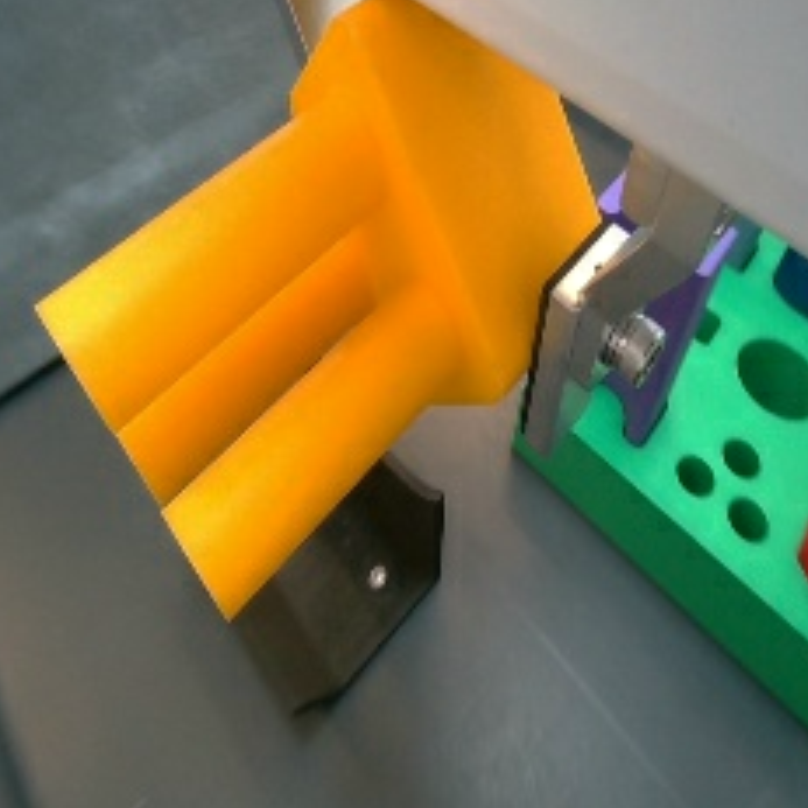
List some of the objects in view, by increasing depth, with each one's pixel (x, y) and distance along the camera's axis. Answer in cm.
- purple plastic part: [680, 313]; 26.2 cm
- black plastic bracket: [362, 571]; 33.1 cm

